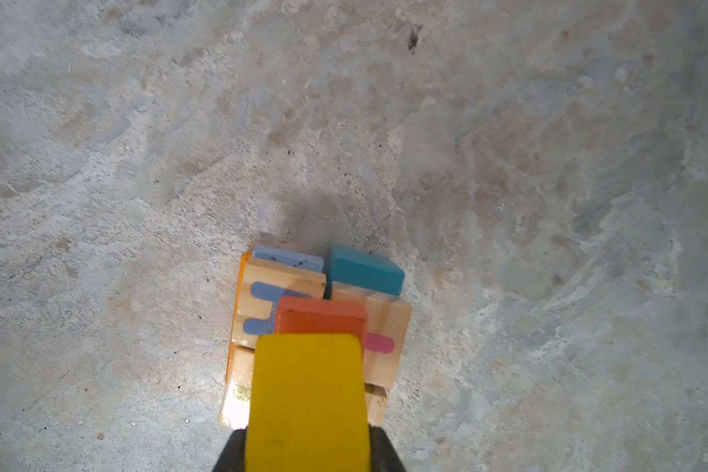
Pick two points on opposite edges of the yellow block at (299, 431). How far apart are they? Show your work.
True size ≈ 2.9 cm
Opposite edges: (248, 431), (368, 432)
Size in pixels = √((368 - 248)² + (432 - 431)²) = 120 px
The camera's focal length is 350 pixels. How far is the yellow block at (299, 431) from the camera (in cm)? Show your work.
Distance = focal length × true size / size in pixels = 350 × 2.9 / 120 = 8.5 cm
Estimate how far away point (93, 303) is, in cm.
17.3
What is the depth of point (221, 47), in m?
0.156
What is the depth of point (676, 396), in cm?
17.3
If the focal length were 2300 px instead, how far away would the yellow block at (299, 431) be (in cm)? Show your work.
Distance = focal length × true size / size in pixels = 2300 × 2.9 / 120 = 55.6 cm
